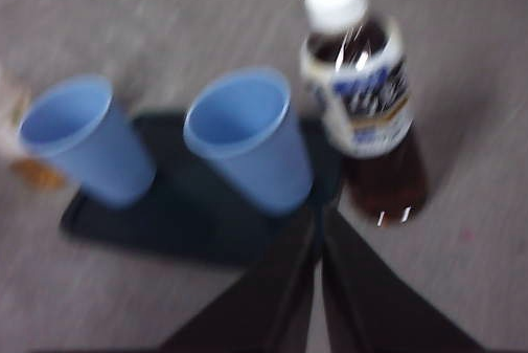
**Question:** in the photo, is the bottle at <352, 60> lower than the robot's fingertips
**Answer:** No.

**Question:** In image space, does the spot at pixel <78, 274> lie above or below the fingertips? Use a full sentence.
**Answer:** In the picture, the spot at pixel <78, 274> is below the fingertips.

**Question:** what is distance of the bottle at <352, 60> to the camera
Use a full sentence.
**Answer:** The bottle at <352, 60> has a depth from the camera of 247 mm.

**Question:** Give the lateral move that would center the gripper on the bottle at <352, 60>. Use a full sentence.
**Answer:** Compared with the fingertips, the bottle at <352, 60> sits off to the side by 19 mm to the right.

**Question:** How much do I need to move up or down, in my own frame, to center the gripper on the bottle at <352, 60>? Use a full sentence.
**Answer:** In the wrist view, the vertical jog that puts the tool tip in line with the bottle at <352, 60> is 6 mm up.

